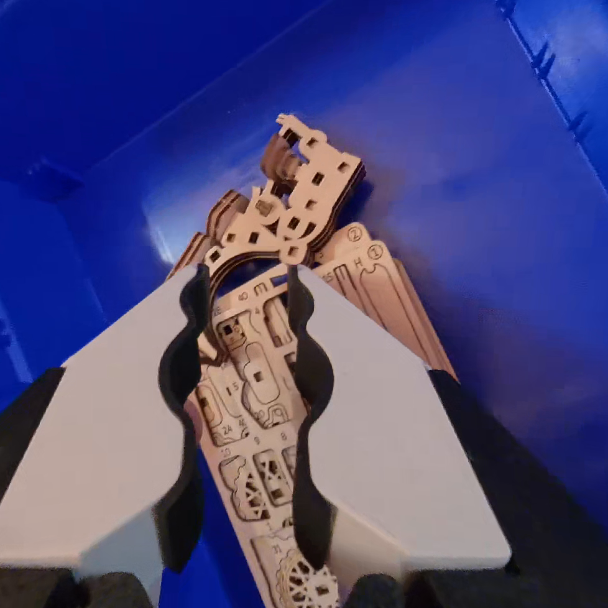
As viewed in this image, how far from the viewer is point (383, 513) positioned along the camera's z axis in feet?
0.228

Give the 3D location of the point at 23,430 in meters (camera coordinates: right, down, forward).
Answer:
(-0.046, 0.021, 0.076)

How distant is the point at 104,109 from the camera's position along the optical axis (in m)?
0.181

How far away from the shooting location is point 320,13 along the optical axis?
18.5cm

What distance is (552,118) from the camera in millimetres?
169

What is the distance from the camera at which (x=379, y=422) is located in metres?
0.085

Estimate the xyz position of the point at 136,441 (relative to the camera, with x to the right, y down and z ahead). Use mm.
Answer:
(-27, 22, 76)

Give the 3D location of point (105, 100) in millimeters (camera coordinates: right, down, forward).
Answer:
(-73, -73, 177)

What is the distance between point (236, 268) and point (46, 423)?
12.0 cm

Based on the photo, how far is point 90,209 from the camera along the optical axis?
20.9 centimetres

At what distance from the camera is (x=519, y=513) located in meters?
0.072

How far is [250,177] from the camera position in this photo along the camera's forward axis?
19.2 cm

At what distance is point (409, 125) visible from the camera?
17.9cm

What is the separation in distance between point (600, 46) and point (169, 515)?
0.147 metres
